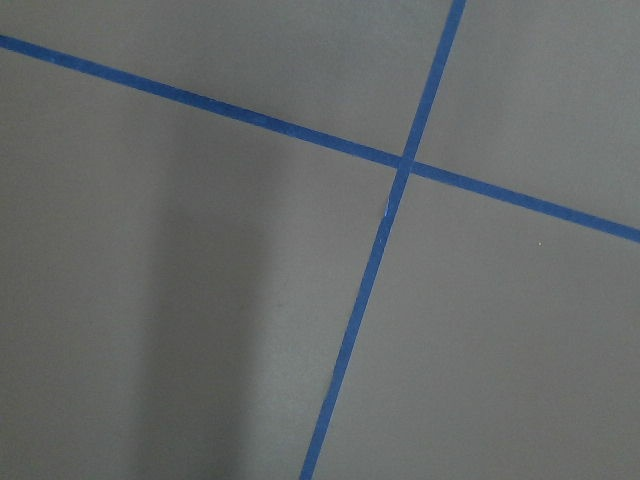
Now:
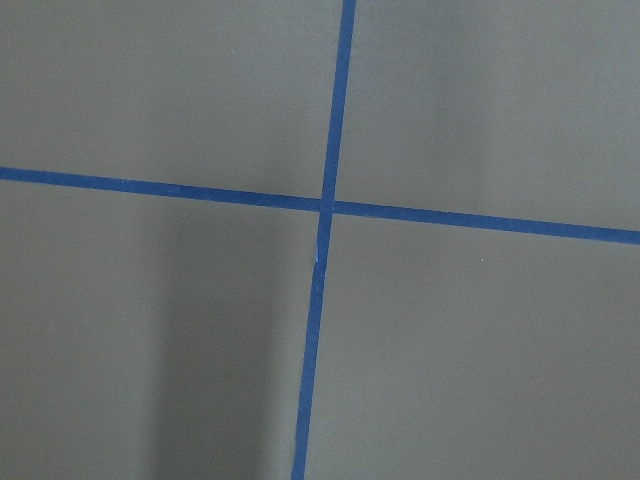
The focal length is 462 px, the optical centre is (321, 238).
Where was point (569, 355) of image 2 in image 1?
[595, 344]
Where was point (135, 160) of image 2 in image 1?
[226, 81]
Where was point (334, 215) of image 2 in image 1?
[411, 175]
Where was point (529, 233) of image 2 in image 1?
[589, 227]
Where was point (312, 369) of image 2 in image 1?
[360, 314]
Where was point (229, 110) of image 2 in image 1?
[329, 49]
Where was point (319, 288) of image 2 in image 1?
[382, 241]
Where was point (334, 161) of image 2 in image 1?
[422, 122]
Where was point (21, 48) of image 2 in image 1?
out of view
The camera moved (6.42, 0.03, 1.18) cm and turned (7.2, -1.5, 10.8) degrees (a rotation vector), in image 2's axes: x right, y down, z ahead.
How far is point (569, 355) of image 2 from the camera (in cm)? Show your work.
Match in image 1: (595, 344)
Lens distortion: small
With the camera's turn undone = (595, 344) rotated by (-7.2, 1.5, -10.8) degrees = (642, 351)
Shift in x = 642 − 569 = 73 px
Pixels from centre = 642 − 321 = 321 px
Depth = (focal length × move right − pixels from centre × move ahead) ÷ shift = (462 × 6.42 − 321 × 1.18) ÷ 73 = (2966.04 − 378.78) ÷ 73 = 2587.26 ÷ 73 = 35.4 cm
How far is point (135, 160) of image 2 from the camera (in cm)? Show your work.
Match in image 1: (226, 81)
Lens distortion: small
With the camera's turn undone = (226, 81) rotated by (-7.2, 1.5, -10.8) degrees = (220, 162)
Shift in x = 220 − 135 = 85 px
Pixels from centre = 220 − 321 = -101 px
Depth = (focal length × move right − pixels from centre × move ahead) ÷ shift = (462 × 6.42 − (-101) × 1.18) ÷ 85 = (2966.04 − (-119.18)) ÷ 85 = 3085.22 ÷ 85 = 36.3 cm
